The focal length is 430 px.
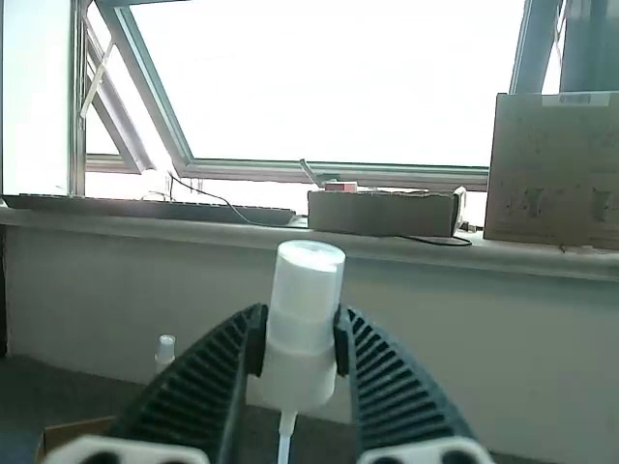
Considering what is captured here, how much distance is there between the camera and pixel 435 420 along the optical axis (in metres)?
0.083

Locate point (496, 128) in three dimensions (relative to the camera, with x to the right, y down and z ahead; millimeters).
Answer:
(211, -125, 524)

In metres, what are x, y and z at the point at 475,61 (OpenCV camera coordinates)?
(0.283, -0.314, 0.803)

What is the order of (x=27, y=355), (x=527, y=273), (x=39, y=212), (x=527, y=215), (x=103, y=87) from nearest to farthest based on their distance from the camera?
(x=527, y=273), (x=527, y=215), (x=39, y=212), (x=27, y=355), (x=103, y=87)

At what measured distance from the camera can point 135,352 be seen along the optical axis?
2.219 feet

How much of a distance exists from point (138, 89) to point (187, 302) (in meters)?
0.613

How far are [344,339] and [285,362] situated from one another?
0.019m

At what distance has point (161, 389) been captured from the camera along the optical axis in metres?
0.089

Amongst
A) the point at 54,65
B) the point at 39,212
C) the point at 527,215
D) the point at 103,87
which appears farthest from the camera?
the point at 103,87

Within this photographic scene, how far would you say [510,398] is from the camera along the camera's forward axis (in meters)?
0.528

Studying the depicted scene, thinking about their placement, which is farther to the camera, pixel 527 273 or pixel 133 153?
pixel 133 153

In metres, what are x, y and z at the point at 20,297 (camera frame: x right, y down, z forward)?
(-0.503, 0.109, 0.732)

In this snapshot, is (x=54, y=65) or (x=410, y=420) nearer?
(x=410, y=420)

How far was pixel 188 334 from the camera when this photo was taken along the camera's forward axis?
0.646 meters

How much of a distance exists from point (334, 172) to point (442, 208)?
0.492 m

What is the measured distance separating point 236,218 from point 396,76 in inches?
18.60

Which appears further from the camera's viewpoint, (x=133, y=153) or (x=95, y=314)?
(x=133, y=153)

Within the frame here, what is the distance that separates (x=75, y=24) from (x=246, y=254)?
25.30 inches

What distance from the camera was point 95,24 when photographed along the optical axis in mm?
914

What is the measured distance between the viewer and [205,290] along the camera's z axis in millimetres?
629

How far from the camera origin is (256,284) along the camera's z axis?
60.5 centimetres

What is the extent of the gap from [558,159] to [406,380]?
500 mm

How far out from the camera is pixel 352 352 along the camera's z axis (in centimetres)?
10.6
